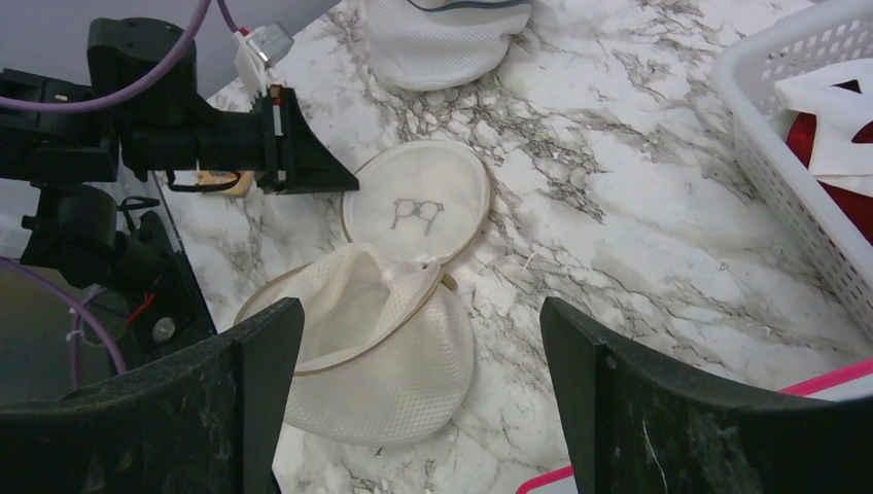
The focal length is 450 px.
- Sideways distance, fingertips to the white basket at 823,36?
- Maybe 296 mm right.
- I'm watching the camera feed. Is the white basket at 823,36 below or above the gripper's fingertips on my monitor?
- The white basket at 823,36 appears above the gripper's fingertips in the photo.
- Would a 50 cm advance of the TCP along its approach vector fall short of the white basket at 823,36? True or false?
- False
